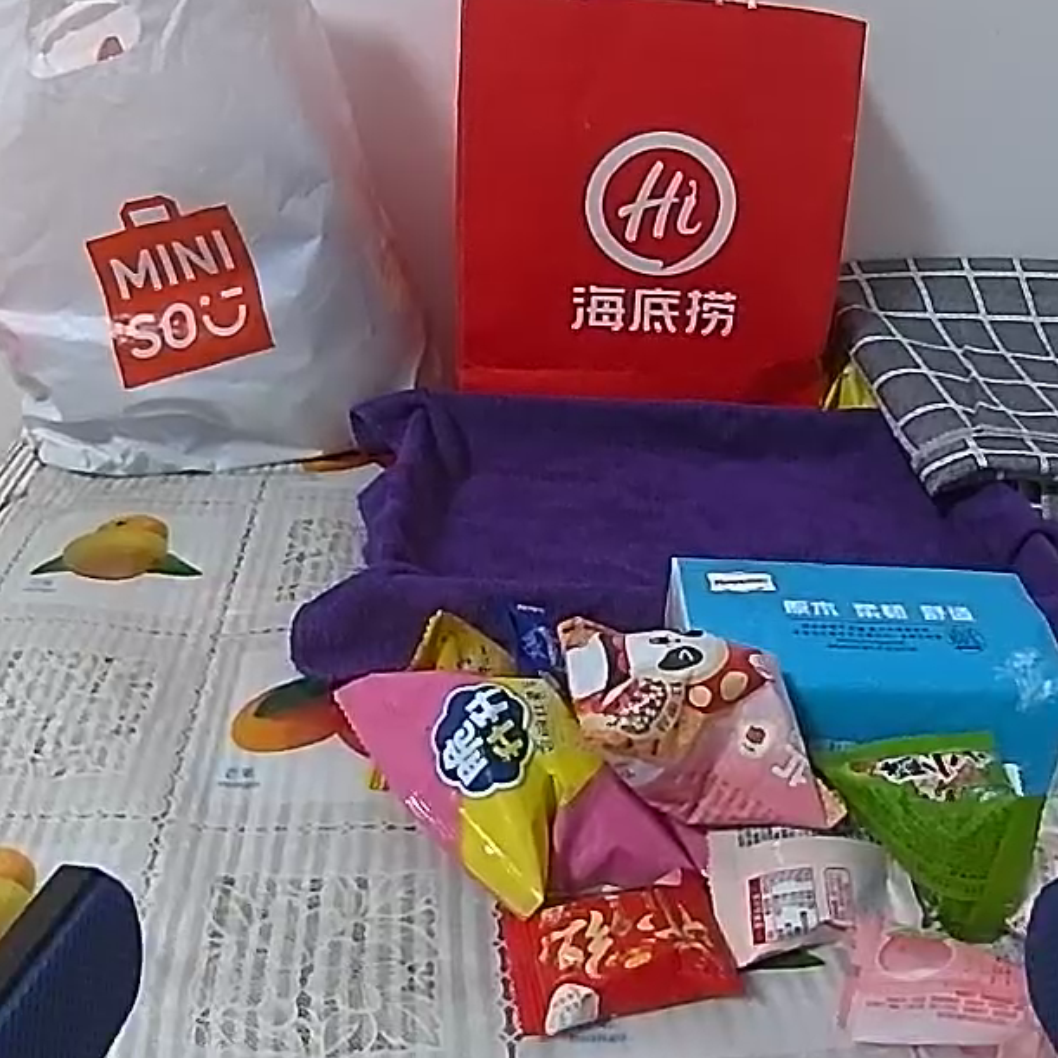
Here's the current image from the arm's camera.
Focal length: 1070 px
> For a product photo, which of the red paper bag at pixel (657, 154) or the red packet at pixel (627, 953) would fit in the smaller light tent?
the red packet
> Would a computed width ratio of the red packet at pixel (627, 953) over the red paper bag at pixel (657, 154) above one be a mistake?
yes
